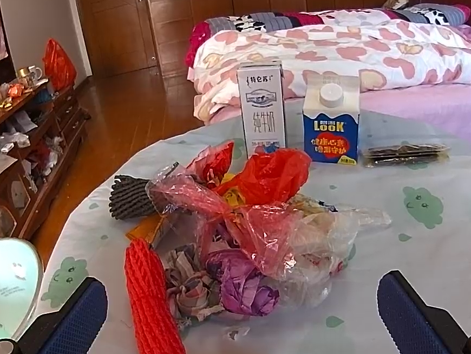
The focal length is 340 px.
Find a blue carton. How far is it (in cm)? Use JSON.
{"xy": [331, 123], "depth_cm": 40.8}
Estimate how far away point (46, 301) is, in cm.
27.1
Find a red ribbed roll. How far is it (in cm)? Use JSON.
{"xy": [154, 310], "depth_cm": 21.6}
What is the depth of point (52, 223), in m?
1.403
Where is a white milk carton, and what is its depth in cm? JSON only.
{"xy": [262, 104], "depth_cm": 41.7}
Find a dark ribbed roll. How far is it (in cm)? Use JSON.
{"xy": [130, 197], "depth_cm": 34.4}
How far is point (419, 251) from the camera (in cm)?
28.3
